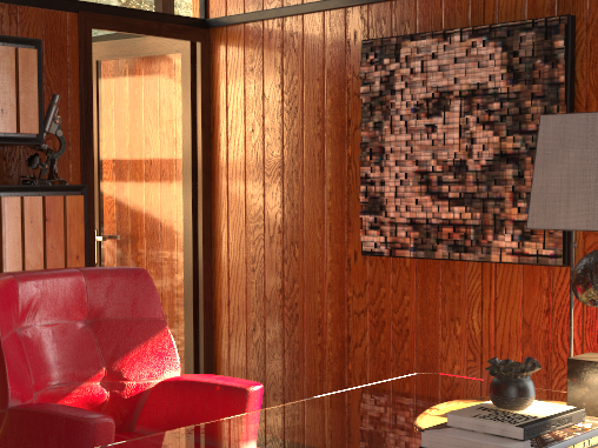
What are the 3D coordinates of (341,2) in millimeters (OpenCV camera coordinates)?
(176, -913, 4339)

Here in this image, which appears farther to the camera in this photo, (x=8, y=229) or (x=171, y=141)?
(x=171, y=141)

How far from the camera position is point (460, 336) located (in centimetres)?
402

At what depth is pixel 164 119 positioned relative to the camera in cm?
501

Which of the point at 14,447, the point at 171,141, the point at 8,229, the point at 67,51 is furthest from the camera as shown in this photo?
the point at 171,141

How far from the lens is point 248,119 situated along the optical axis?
474 centimetres

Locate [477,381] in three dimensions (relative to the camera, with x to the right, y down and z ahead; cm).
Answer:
(51, 45, 300)

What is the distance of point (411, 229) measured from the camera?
4.07 metres

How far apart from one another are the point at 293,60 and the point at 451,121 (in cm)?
91

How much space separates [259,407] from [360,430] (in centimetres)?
52

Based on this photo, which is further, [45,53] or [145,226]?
[145,226]

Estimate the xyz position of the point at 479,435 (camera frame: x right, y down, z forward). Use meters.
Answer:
(0.38, 0.45, 2.20)

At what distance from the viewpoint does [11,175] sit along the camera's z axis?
412 centimetres

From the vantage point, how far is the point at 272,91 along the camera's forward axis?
4641 millimetres

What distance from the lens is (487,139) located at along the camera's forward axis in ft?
12.6

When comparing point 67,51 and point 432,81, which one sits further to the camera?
point 67,51

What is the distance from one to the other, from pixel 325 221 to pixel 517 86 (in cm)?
108

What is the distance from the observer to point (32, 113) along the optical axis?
382 cm

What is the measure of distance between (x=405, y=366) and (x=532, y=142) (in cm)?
106

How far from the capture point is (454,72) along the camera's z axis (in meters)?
3.93

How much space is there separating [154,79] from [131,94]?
6.4 inches

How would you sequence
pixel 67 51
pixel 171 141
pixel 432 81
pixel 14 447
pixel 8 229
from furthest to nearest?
pixel 171 141, pixel 67 51, pixel 432 81, pixel 8 229, pixel 14 447

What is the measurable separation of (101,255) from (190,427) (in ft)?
9.64
